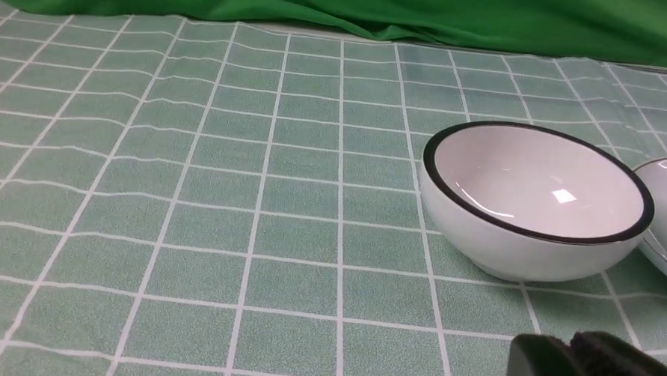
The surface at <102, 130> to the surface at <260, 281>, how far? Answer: Approximately 17.5cm
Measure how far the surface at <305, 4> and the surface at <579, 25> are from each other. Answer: Approximately 24.9cm
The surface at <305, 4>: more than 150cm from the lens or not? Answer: No
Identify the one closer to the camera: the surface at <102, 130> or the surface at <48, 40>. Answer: The surface at <102, 130>
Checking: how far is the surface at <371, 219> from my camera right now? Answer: Approximately 39.2cm
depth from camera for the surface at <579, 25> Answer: Approximately 63.3cm
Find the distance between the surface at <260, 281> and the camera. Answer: Approximately 33.6cm
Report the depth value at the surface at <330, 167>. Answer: Approximately 43.3cm
